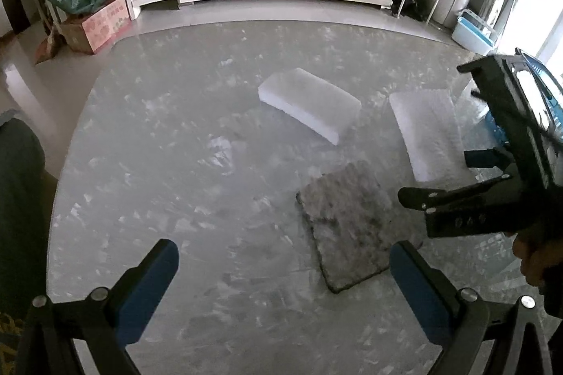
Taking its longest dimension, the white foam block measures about 97 mm.
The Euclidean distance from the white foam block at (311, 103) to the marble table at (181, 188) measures 141 mm.
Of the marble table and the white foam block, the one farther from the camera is the white foam block.
